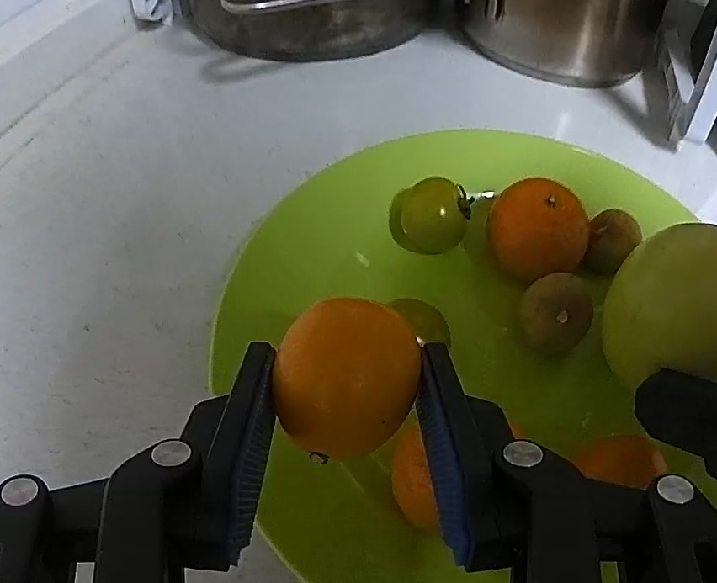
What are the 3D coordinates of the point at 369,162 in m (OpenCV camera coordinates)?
(0.005, -0.057, 0.223)

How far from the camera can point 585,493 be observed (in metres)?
0.07

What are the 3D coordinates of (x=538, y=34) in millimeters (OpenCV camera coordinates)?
(114, -157, 280)

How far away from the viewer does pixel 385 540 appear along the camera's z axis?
137 mm

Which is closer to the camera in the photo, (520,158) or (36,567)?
(36,567)

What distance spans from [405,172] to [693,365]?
0.15 meters

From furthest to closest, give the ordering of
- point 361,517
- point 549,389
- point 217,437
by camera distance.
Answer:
point 549,389, point 361,517, point 217,437

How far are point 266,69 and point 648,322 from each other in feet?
0.92

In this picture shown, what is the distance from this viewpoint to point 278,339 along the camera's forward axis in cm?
17.6

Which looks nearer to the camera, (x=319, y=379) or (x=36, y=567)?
(x=36, y=567)

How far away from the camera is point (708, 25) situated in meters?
0.30

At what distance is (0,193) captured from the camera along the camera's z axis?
0.24 m

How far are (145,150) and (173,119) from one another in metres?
0.03

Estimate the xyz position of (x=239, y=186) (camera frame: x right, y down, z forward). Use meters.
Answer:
(-0.058, -0.050, 0.243)

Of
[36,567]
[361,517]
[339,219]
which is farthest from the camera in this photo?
[339,219]

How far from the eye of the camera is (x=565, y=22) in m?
0.27

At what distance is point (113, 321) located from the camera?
19.6 centimetres

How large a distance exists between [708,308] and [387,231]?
0.452 ft

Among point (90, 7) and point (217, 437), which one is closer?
point (217, 437)

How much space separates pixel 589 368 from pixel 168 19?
1.239 ft

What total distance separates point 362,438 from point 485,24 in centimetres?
29.5

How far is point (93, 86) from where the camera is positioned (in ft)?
0.98

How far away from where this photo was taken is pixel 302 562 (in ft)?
0.42
